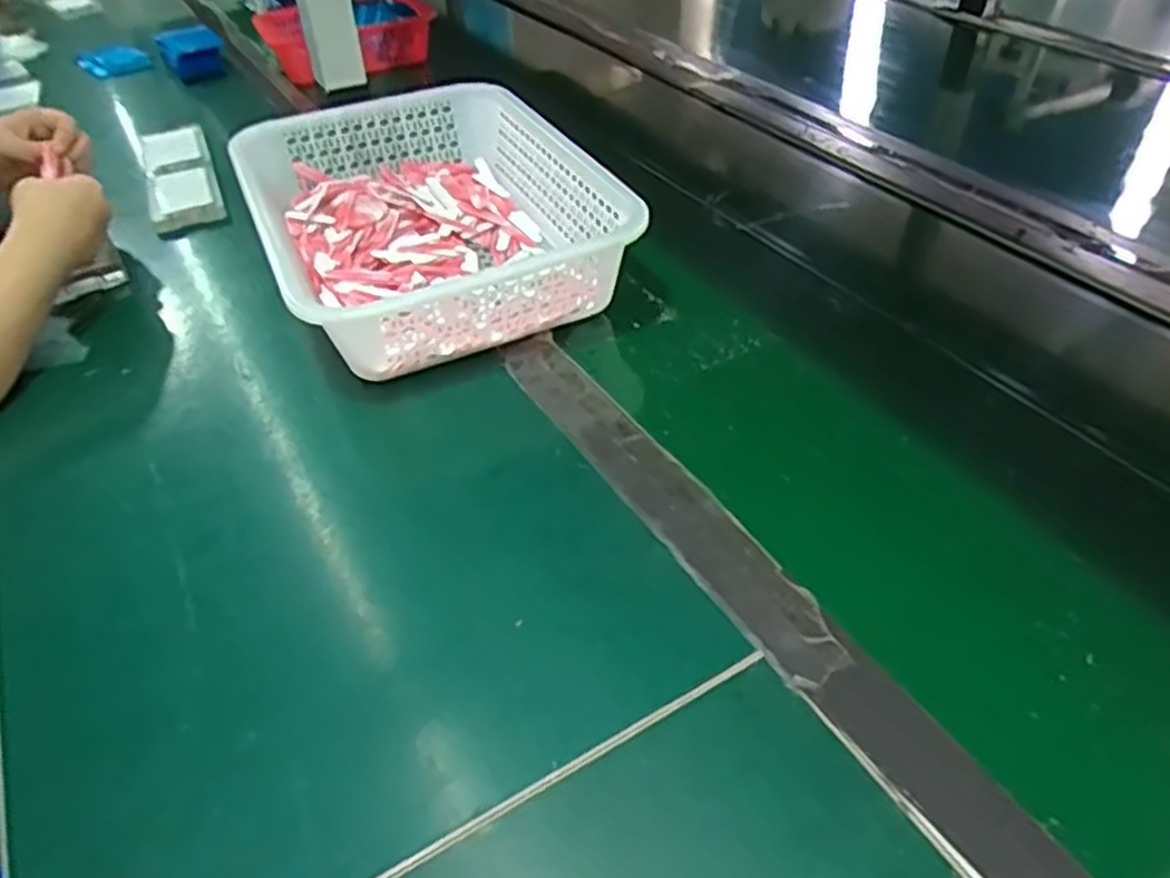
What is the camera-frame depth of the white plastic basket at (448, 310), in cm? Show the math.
Edges: (286, 305), (640, 196)
Physical size across the view ≈ 31.5 cm
Size in pixels = √((640 - 286)² + (305 - 196)²) = 370 px
Focal length ≈ 820 px
Depth = focal length × physical size / size in pixels = 820 × 31.5 / 370 = 69.8 cm
